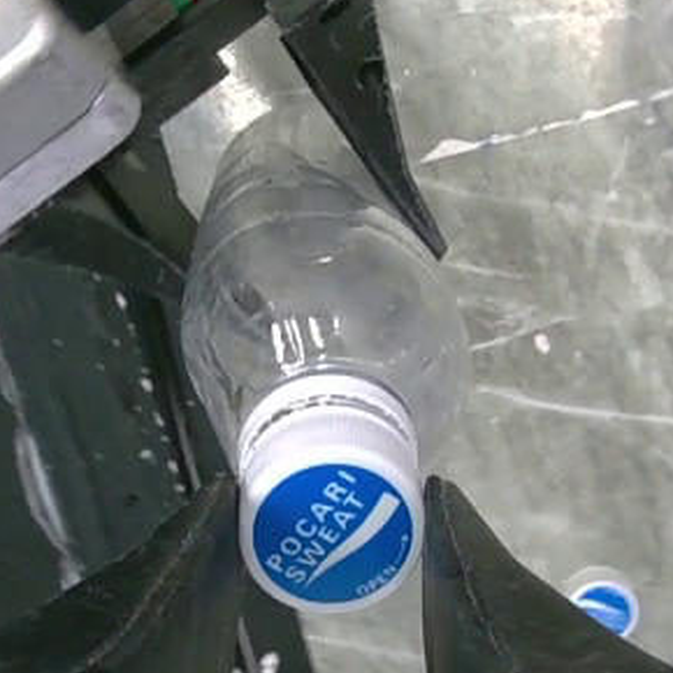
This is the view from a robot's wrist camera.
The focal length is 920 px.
- Edge to edge, how wide is the cap at 328,451, in mm?
= 27
- how big is the cap at 328,451 lengthwise
(Unit: mm)
= 38
- Which is the more distant of the cap at 328,451 and the bottle at 323,326?
= bottle
